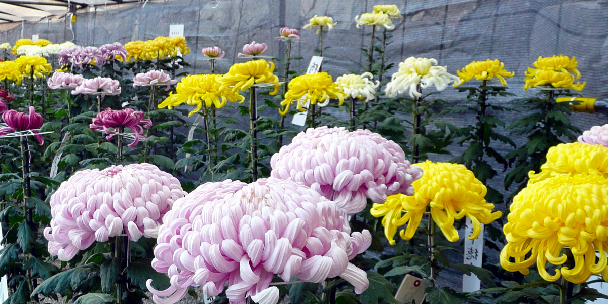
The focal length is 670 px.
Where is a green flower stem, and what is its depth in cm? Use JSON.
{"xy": [253, 131], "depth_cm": 201.2}
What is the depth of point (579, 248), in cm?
121.4
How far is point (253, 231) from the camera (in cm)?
102.2
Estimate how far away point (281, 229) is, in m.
1.032
